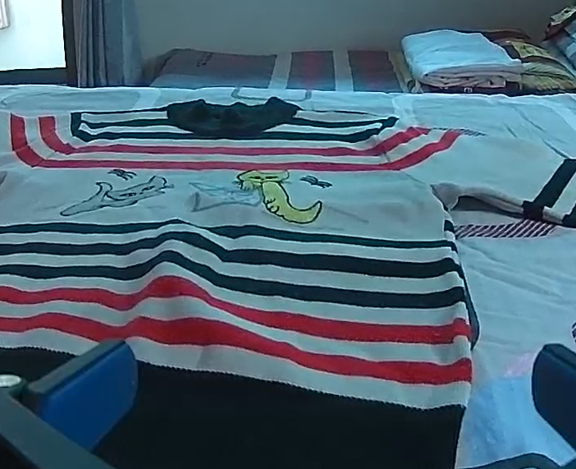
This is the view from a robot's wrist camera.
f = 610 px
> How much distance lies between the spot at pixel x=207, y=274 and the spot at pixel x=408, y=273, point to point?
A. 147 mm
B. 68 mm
A.
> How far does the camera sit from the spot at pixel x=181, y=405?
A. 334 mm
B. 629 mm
A.
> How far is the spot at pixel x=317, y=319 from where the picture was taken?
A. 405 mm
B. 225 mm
A.
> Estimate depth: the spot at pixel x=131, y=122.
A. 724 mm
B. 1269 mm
A.
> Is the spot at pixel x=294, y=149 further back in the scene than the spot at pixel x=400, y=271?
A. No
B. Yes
B.
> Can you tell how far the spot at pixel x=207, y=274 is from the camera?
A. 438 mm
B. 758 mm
A.
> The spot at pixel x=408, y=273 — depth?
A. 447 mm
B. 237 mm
A.
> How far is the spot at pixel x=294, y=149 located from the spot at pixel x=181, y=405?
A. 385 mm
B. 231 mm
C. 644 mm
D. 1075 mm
A.
